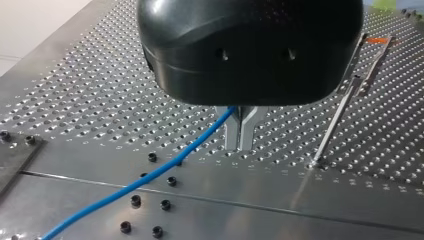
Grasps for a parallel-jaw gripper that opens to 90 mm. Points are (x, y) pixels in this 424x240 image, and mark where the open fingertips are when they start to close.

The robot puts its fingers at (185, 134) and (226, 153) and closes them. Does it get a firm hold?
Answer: Yes

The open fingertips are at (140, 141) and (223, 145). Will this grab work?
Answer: Yes

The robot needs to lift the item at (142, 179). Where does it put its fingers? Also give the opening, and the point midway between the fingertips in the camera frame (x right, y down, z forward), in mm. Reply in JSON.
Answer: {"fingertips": [[153, 160], [160, 209]], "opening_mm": 66, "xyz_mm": [-62, 57, 322]}

